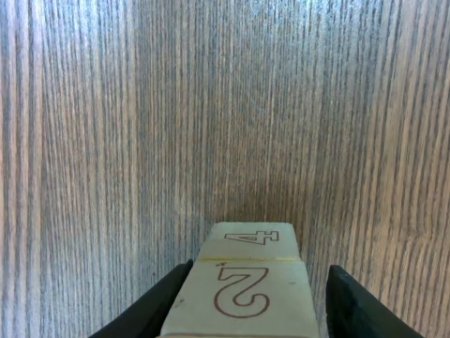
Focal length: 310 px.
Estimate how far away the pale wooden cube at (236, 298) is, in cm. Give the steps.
Actual size ≈ 2.9 cm
Opposite edges: (175, 299), (311, 298)
Apparent size = √((311 - 175)² + (299 - 298)²) = 136 px
Distance = focal length × actual size / apparent size = 310 × 2.9 / 136 = 6.6 cm
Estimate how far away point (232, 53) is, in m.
0.105
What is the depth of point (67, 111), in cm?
11.1
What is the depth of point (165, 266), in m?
0.119
